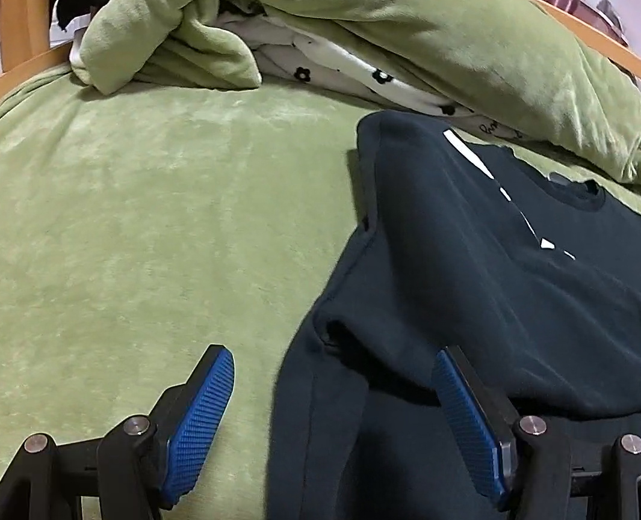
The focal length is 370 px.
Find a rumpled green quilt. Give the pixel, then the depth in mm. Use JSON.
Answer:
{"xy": [401, 14], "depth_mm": 355}

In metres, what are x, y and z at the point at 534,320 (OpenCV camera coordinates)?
(0.144, 0.042, 0.218)

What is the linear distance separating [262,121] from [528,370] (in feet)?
1.15

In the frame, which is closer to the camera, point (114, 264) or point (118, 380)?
point (118, 380)

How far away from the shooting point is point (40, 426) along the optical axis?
0.439ft

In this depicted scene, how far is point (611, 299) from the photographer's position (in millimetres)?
241

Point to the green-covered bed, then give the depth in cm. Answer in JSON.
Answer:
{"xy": [70, 229], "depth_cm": 23.2}

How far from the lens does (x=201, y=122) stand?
0.37m

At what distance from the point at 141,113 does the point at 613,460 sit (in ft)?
1.58

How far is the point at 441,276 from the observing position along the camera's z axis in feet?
0.64

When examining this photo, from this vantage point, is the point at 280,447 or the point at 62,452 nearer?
the point at 62,452

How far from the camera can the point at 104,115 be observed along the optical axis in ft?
1.20

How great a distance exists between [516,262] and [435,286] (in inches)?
4.08

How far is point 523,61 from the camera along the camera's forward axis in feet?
1.21

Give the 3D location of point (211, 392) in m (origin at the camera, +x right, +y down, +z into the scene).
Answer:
(-0.031, 0.038, 0.098)

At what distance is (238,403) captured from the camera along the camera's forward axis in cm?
16.9

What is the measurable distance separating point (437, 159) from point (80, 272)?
0.26m

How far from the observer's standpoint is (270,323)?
0.677ft

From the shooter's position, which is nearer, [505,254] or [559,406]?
[559,406]
